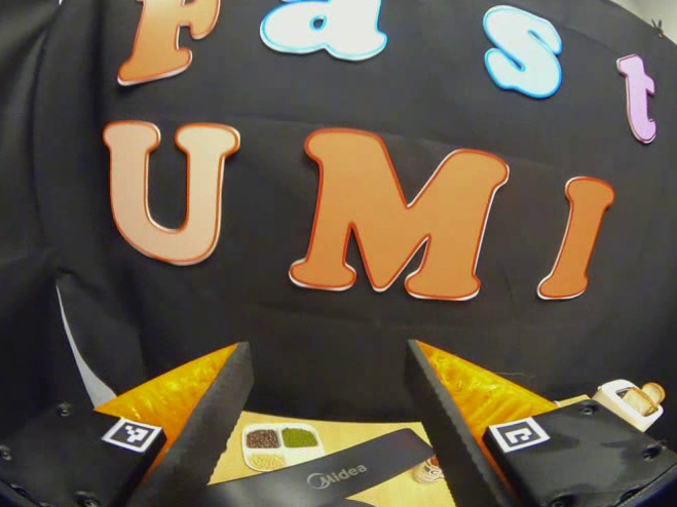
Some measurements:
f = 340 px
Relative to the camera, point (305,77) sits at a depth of 496 mm.
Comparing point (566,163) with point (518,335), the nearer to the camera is point (566,163).
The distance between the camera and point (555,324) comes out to 643 mm.
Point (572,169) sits 535 mm from the camera.
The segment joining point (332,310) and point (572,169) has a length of 596 mm.
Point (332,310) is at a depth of 634 mm.
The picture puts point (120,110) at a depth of 513 mm.
